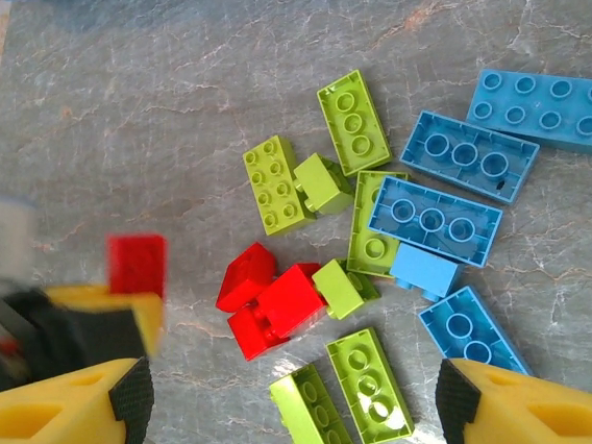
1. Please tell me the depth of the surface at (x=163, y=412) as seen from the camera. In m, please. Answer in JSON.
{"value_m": 0.341}
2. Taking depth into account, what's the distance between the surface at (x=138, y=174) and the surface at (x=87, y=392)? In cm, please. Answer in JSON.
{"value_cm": 33.4}
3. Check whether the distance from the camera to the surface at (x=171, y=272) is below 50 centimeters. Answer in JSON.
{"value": true}
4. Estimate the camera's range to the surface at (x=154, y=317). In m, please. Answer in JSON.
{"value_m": 0.244}
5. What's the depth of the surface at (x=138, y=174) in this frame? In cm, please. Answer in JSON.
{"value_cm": 37.9}
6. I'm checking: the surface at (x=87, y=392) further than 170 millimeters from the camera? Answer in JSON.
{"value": false}
